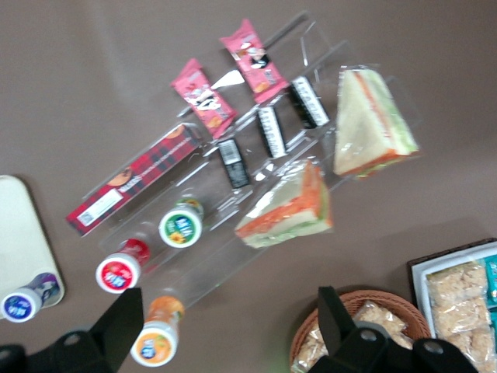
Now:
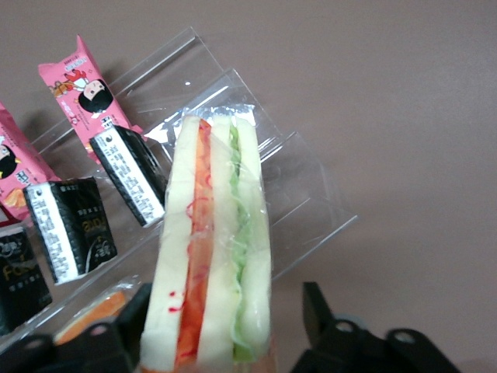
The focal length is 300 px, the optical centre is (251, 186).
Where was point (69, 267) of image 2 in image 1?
[279, 150]
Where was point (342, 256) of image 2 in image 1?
hidden
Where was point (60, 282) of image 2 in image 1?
[274, 158]
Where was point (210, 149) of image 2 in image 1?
[366, 84]
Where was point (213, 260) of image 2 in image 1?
[389, 125]
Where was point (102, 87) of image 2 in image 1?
[265, 52]
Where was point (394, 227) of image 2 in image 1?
[424, 139]
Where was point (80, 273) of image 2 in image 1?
[285, 153]
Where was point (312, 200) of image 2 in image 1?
hidden
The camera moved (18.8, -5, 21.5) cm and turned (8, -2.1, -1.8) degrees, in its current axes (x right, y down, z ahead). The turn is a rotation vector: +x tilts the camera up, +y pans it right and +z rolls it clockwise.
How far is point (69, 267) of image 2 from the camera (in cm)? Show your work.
In image 1: (279, 150)
Lens distortion: small
With the camera's turn undone = (279, 150) rotated by (-8, 2.1, 1.8) degrees = (290, 193)
Parallax in x = 290 − 69 = 221 px
Pixels from centre = 290 − 251 = 39 px
Depth = (focal length × move right − pixels from centre × move ahead) / parallax = (300 × 18.8 − 39 × 21.5) / 221 = (5640 − 838.5) / 221 = 4801.5 / 221 = 21.7 cm
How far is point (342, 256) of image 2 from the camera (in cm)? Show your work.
In image 1: hidden, so can't triangulate
Estimated depth ≈ 36.3 cm
